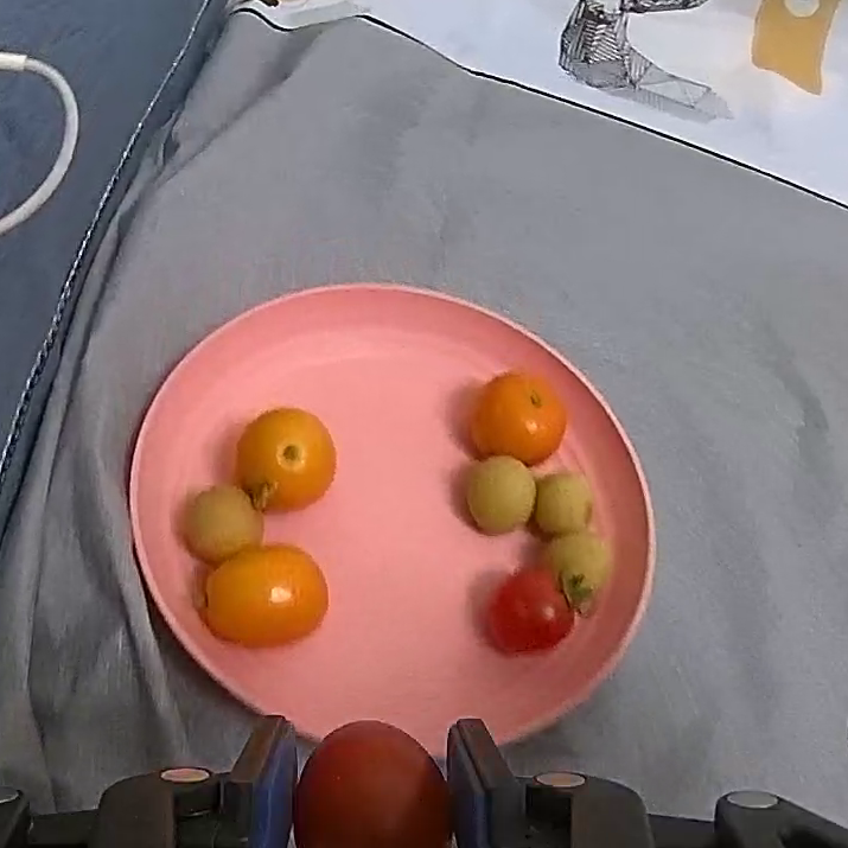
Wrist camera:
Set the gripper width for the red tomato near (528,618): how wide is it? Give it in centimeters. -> 3.1 centimeters.
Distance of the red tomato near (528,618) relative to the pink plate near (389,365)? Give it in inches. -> 5.0 inches.
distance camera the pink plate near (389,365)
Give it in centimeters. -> 37.2 centimeters.
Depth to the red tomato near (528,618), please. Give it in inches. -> 12.5 inches.
